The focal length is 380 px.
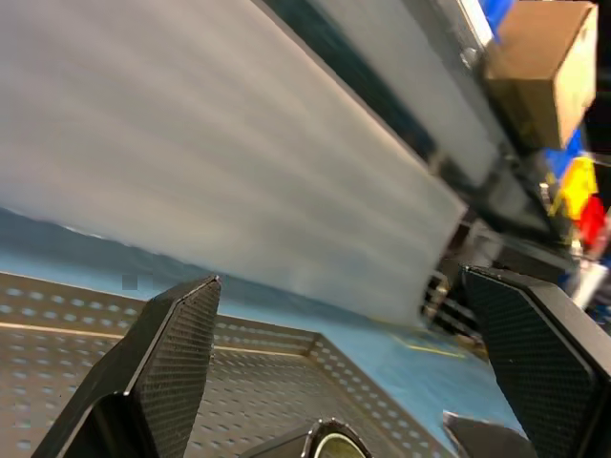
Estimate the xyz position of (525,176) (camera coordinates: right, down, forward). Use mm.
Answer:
(493, -127, 844)

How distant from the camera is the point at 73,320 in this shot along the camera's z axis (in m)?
0.302

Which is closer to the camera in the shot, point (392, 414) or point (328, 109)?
point (392, 414)

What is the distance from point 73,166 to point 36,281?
22.8cm

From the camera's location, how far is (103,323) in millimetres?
321

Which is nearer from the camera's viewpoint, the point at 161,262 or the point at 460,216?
the point at 161,262

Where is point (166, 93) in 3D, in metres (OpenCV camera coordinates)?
(-0.190, -0.187, 0.503)

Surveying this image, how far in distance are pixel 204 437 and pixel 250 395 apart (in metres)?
0.086

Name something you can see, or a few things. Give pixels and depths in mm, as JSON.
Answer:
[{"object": "cardboard box", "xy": [545, 61], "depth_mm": 580}]

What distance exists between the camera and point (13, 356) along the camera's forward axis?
0.805 feet

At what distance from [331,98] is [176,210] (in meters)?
0.354

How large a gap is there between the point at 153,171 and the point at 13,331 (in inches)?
12.16

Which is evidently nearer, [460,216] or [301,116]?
[301,116]

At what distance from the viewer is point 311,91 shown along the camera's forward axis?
0.668 m

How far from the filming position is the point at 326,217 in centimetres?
81.0

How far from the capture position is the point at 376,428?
0.418 meters

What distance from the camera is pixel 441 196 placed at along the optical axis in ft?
3.624

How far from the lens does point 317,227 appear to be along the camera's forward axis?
0.804 m
